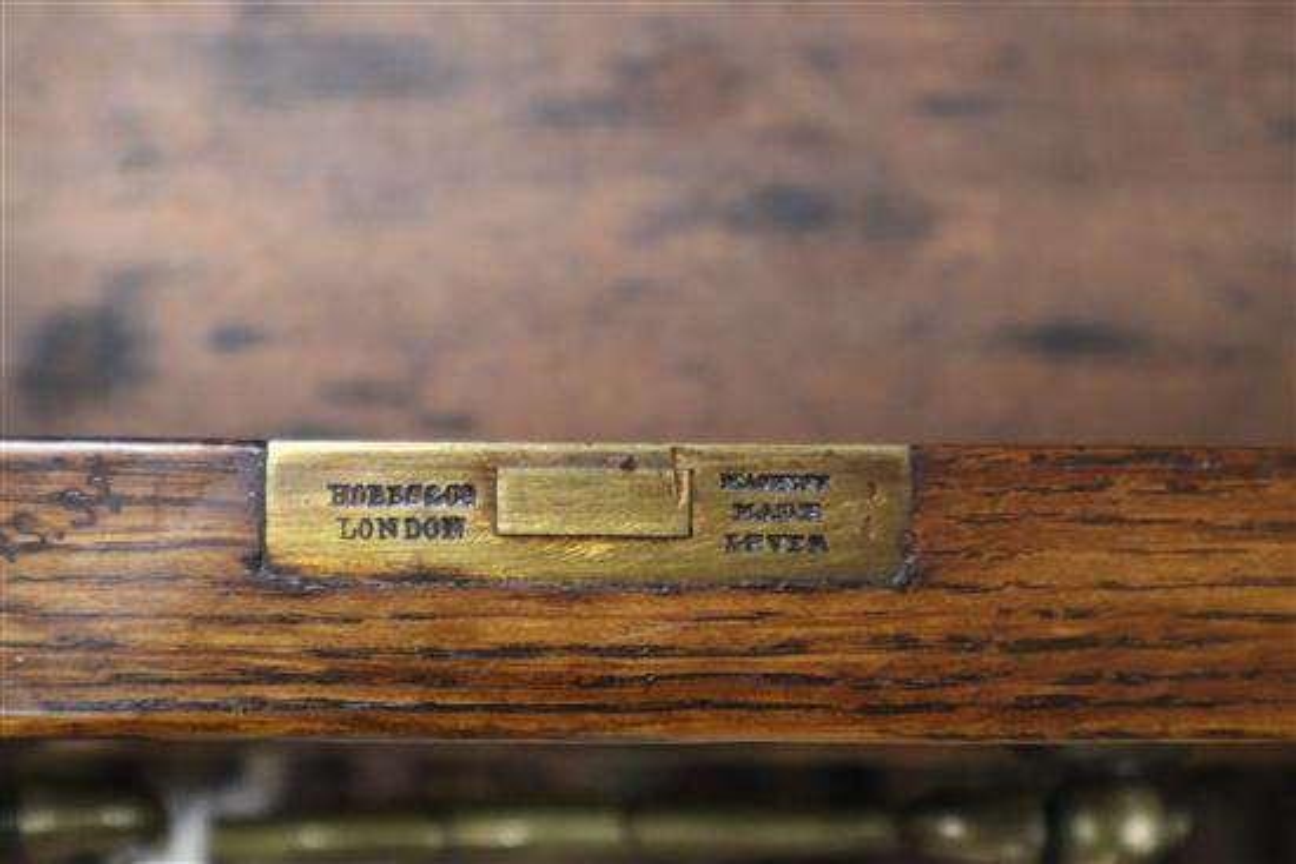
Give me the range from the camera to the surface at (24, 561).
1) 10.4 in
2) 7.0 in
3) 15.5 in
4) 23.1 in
1
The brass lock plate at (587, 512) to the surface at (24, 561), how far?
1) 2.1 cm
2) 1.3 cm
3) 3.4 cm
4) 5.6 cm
4
